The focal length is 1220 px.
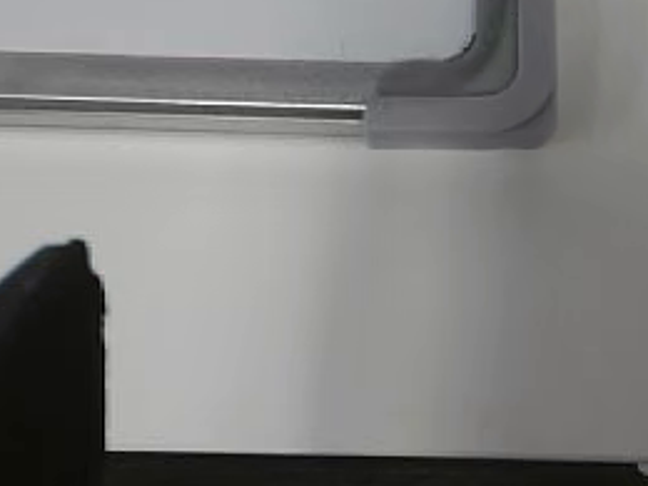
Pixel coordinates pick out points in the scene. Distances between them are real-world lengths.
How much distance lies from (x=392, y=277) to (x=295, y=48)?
6.3 cm

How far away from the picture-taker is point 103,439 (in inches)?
4.96

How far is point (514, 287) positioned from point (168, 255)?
3.36 inches

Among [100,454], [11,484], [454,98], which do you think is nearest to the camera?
[11,484]

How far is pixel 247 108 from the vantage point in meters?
0.303

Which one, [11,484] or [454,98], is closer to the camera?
[11,484]

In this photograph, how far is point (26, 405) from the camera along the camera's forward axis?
0.104 metres

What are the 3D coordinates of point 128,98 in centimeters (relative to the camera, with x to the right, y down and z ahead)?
(-4.8, -3.6, 30.6)

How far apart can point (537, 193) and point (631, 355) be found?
4.5 cm

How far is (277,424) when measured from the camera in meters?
0.299

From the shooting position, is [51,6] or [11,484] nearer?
[11,484]

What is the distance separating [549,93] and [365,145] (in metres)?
0.049

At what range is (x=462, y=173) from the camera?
305 mm

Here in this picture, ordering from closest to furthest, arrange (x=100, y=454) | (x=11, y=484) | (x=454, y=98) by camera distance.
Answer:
(x=11, y=484) → (x=100, y=454) → (x=454, y=98)

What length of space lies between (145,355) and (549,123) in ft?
0.369

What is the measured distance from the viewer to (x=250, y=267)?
30.6 centimetres

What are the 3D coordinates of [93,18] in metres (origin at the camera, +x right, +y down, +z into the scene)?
(-0.059, -0.058, 0.316)

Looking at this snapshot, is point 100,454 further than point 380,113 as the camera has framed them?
No

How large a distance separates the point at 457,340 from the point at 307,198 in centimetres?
5.1

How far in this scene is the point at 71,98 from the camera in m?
0.309

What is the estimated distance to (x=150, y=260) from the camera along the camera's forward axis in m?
0.309

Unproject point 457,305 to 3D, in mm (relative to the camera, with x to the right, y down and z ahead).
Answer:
(32, 15, 300)

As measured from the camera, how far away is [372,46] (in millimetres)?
307
